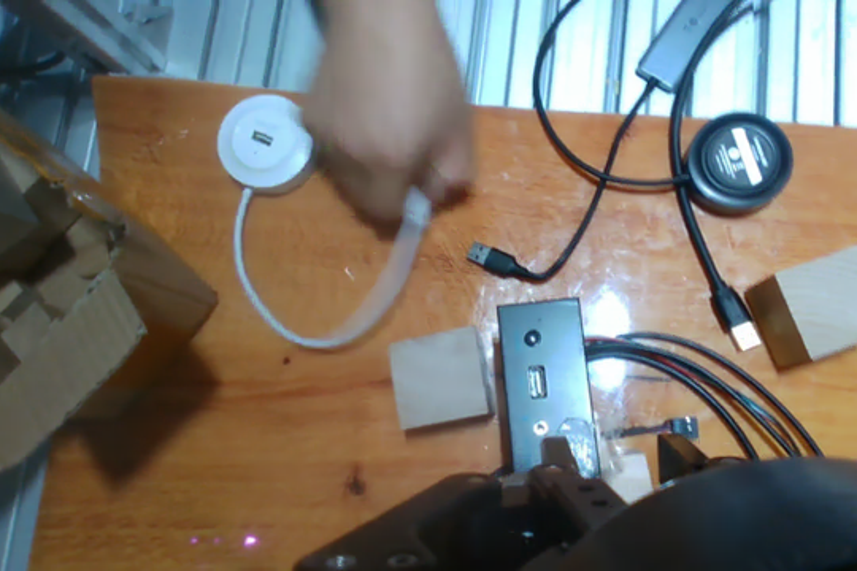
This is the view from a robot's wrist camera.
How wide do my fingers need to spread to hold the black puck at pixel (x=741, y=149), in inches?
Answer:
2.4
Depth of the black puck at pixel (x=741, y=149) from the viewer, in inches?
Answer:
16.6
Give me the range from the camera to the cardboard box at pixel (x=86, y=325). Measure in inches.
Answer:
12.7
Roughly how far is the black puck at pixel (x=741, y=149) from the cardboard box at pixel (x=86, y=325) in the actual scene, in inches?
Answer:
14.0
